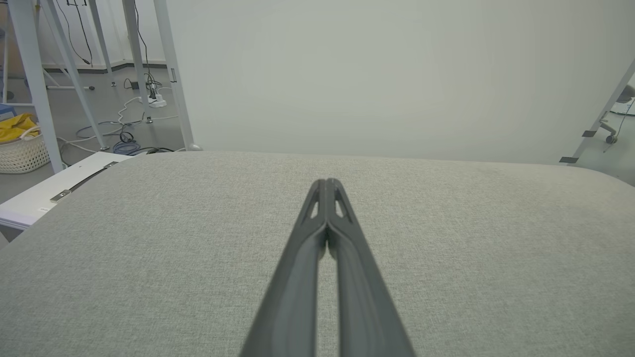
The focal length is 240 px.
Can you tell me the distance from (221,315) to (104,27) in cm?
331.2

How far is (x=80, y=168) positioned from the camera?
2.364 ft

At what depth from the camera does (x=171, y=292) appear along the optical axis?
0.218 meters

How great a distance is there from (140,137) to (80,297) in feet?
4.366

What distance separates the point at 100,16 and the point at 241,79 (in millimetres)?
2809

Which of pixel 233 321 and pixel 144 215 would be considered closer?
pixel 233 321

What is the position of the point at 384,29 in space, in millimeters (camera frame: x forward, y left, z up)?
(549, -156, 325)

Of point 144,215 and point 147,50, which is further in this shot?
point 147,50

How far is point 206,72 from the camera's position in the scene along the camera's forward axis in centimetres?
60.9

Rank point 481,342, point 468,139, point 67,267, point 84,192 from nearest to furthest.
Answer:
point 481,342, point 67,267, point 84,192, point 468,139

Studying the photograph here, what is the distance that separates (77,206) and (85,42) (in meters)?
2.742

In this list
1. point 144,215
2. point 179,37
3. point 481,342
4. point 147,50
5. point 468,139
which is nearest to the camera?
point 481,342

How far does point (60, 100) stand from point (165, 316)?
250.5 centimetres

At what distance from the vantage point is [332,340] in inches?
7.59

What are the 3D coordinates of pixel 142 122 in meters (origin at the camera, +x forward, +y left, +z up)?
(1.442, 1.055, 0.288)

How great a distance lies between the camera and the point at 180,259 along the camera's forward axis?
9.71 inches

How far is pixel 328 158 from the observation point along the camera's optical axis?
0.450m

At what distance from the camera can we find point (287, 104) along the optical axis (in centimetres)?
65.1

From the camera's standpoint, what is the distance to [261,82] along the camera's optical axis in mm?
618

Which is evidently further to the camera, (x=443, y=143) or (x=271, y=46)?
(x=443, y=143)

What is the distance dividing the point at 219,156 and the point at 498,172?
527 millimetres

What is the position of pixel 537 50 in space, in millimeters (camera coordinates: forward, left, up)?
(562, -538, 293)

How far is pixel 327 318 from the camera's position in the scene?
0.205 metres
